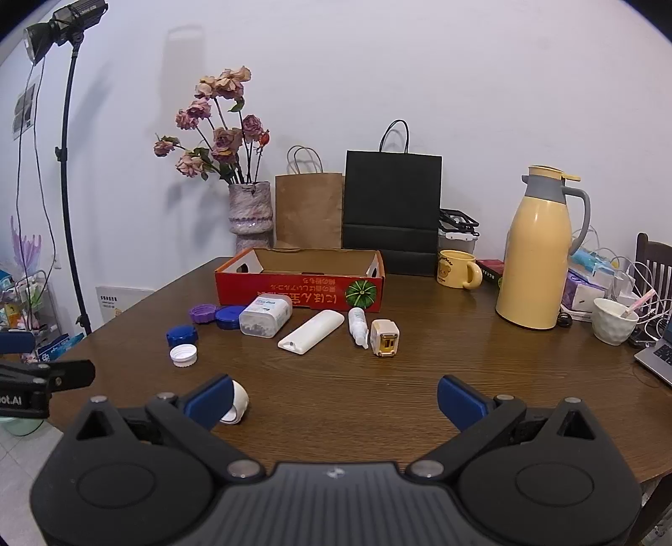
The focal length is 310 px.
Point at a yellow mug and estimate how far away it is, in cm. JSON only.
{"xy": [458, 266], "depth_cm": 72.6}
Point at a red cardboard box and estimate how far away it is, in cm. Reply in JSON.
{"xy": [339, 279], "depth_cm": 57.3}
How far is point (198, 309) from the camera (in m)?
0.542
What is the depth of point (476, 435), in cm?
6.7
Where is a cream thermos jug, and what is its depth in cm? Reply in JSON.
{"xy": [540, 245], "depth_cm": 48.1}
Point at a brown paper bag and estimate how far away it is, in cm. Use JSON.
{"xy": [309, 200], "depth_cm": 85.9}
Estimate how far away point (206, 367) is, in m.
0.408
